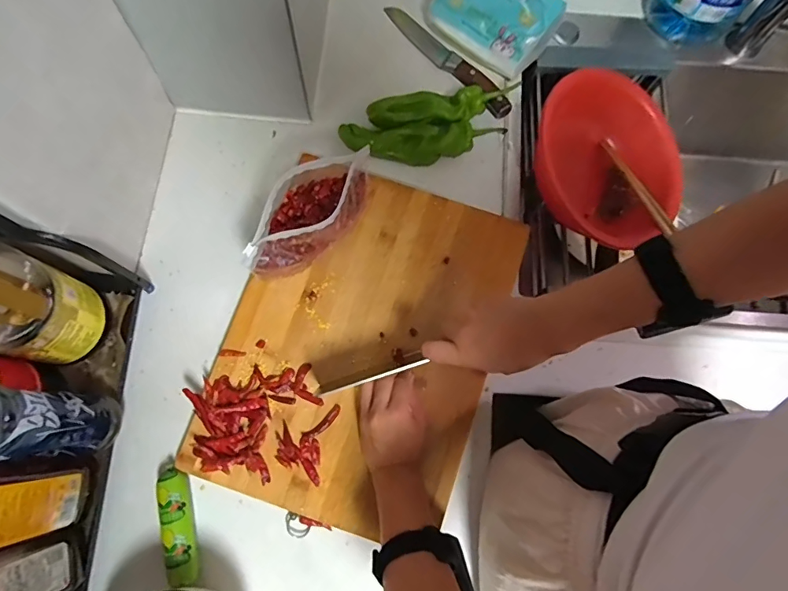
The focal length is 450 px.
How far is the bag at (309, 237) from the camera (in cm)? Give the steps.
Opposite edges: (245, 264), (368, 155)
Real size ≈ 18.8 cm
Size in pixels = sqrt((368 - 245)^2 + (264 - 155)^2) = 164 px
Distance = focal length * real size / size in pixels = 450 * 18.8 / 164 = 51.6 cm
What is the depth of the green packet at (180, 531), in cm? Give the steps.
Opposite edges: (170, 461), (183, 586)
Real size ≈ 13.9 cm
Size in pixels = sqrt((183 - 170)^2 + (586 - 461)^2) = 126 px
Distance = focal length * real size / size in pixels = 450 * 13.9 / 126 = 49.6 cm
